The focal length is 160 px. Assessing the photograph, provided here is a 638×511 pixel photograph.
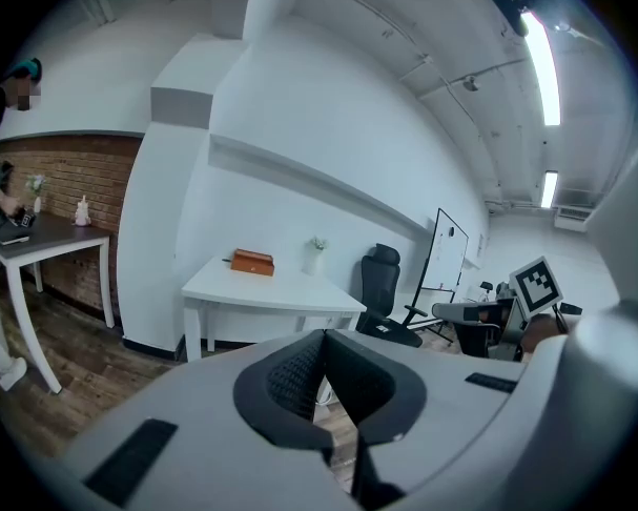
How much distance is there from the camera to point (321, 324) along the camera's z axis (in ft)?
4.626

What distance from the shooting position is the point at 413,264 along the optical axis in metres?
1.951

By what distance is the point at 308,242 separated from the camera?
4.234ft

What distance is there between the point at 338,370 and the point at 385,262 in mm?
1588

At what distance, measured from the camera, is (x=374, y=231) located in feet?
5.117

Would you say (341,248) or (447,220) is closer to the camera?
(341,248)

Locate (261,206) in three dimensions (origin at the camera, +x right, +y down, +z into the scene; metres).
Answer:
(-0.420, -0.354, 1.090)

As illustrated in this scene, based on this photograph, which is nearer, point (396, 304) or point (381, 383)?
point (381, 383)

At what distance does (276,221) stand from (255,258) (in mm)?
330

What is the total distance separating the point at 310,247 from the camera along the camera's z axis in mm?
1305

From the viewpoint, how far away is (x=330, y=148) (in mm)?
1045

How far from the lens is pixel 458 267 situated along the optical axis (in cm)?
211.0

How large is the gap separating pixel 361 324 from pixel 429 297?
1845mm

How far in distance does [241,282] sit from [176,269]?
500 millimetres

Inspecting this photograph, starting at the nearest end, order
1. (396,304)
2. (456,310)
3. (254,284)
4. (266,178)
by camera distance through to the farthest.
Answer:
(456,310)
(254,284)
(266,178)
(396,304)

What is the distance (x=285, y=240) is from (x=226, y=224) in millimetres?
443

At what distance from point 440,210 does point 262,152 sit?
6.399 feet

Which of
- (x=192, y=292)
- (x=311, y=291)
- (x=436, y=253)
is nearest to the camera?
(x=192, y=292)

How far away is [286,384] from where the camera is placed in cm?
6.6

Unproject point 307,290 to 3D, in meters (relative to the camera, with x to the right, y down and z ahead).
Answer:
(-0.064, 0.195, 0.866)

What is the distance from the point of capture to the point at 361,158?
116.4cm

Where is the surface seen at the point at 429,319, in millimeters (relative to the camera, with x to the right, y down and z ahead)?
(2126, 1240, 2573)

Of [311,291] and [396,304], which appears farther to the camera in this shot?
[396,304]
